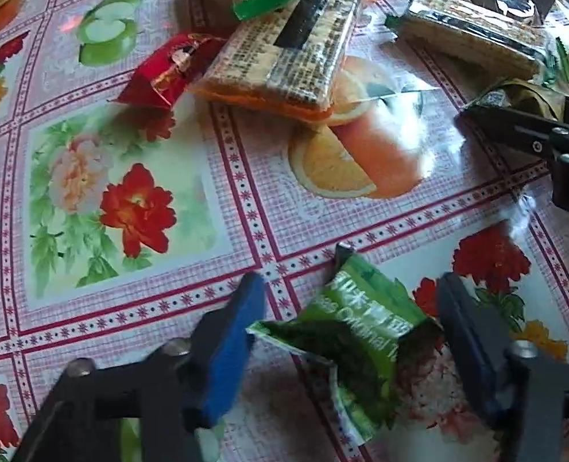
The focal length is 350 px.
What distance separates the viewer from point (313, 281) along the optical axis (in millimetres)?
132

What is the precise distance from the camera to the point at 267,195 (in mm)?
144

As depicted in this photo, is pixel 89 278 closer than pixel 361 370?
No

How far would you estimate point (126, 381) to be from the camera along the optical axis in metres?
0.074

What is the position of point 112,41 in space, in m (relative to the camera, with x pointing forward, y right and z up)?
(0.177, -0.111, 0.110)

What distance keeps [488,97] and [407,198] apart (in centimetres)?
7.3

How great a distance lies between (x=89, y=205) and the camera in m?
0.140

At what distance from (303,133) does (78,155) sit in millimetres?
110

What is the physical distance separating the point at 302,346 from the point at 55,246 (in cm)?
11.5

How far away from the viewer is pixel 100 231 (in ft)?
0.448

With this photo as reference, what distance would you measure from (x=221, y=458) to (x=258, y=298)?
0.062 metres

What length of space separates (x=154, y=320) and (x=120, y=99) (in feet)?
0.336

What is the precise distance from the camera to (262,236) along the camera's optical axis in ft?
0.453

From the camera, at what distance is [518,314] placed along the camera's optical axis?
12.5 cm

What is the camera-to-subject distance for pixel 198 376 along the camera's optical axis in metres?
0.077

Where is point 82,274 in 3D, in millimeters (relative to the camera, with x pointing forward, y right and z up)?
(129, -85, -20)

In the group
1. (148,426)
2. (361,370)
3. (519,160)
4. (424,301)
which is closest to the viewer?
(148,426)

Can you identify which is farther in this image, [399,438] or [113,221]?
[113,221]

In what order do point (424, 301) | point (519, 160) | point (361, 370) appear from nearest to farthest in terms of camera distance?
point (361, 370), point (424, 301), point (519, 160)

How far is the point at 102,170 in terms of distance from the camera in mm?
146

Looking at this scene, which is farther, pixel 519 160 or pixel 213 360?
pixel 519 160

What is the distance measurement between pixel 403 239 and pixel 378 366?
6.3 centimetres

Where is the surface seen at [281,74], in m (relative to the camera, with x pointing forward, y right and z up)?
(0.142, -0.003, 0.067)
